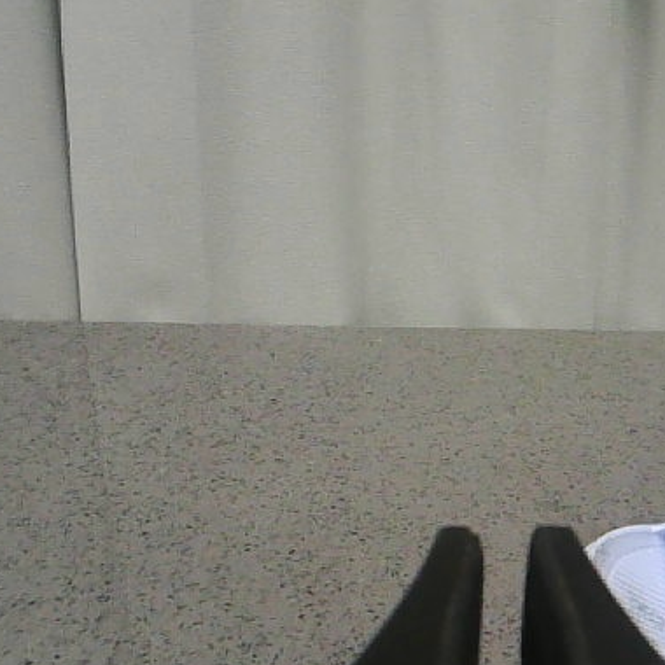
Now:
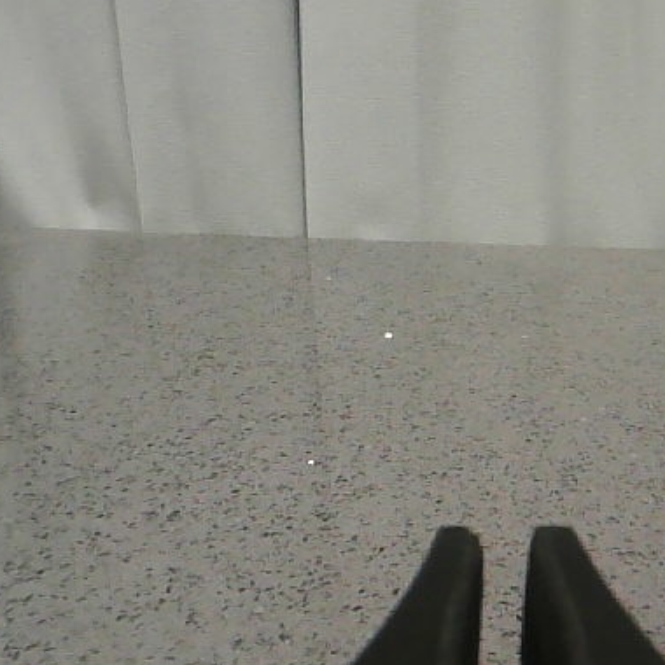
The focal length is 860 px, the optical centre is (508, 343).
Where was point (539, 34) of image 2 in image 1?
[330, 120]
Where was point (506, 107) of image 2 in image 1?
[297, 191]
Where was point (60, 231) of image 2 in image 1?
out of view
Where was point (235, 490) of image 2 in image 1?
out of view
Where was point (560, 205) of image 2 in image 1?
[358, 287]
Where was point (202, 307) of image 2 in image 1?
out of view
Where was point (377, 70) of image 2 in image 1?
[153, 153]
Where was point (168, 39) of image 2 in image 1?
out of view
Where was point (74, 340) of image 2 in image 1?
out of view
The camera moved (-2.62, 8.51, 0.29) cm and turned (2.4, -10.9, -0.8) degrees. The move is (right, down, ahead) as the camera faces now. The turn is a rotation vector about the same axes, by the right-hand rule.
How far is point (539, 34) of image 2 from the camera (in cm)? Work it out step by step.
Match in image 1: (330, 120)
Lens distortion: small
Without the rotation = (330, 120) rotated by (-2.4, 10.9, 0.8) degrees = (500, 161)
Shift in y = 161 − 34 = 127 px
Pixels from centre = 161 − 343 = -182 px
Depth = (focal length × move down − pixels from centre × move ahead) ÷ shift = (860 × 8.51 − (-182) × 0.29) ÷ 127 = (7318.6 − (-52.78)) ÷ 127 = 7371.38 ÷ 127 = 58.0 cm
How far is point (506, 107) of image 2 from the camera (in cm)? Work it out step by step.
Match in image 1: (297, 191)
Lens distortion: small
Without the rotation = (297, 191) rotated by (-2.4, 10.9, 0.8) degrees = (467, 230)
Shift in y = 230 − 107 = 123 px
Pixels from centre = 230 − 343 = -113 px
Depth = (focal length × move down − pixels from centre × move ahead) ÷ shift = (860 × 8.51 − (-113) × 0.29) ÷ 123 = (7318.6 − (-32.77)) ÷ 123 = 7351.37 ÷ 123 = 59.8 cm
